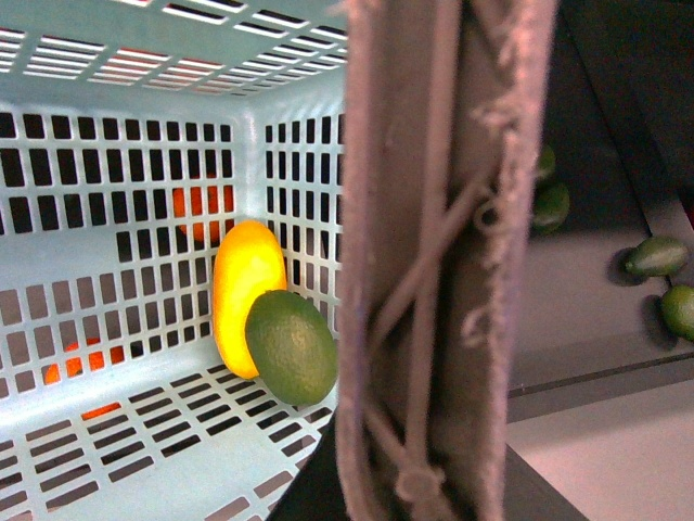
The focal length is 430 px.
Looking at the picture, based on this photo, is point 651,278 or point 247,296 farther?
point 651,278

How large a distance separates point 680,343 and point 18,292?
33.36 inches

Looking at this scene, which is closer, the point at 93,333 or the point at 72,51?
the point at 72,51

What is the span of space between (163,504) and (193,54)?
0.226m

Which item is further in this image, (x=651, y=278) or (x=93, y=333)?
(x=651, y=278)

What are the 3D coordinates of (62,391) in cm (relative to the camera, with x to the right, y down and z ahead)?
(-19.2, 8.4, 28.9)

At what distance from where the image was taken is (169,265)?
12.44 inches

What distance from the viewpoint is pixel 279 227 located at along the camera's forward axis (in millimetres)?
320

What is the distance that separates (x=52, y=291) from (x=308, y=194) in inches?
6.79

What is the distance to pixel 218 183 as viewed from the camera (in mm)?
318

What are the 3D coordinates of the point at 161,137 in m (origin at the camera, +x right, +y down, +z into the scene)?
(-0.123, -0.086, 0.285)

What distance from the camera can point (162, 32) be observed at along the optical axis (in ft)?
0.554

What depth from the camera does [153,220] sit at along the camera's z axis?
0.293 m

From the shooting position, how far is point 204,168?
0.315 m

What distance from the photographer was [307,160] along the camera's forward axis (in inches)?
11.30

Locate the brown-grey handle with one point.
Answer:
[433,218]

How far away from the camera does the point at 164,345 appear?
31.9 centimetres

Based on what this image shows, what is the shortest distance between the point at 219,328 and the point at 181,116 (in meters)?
0.146
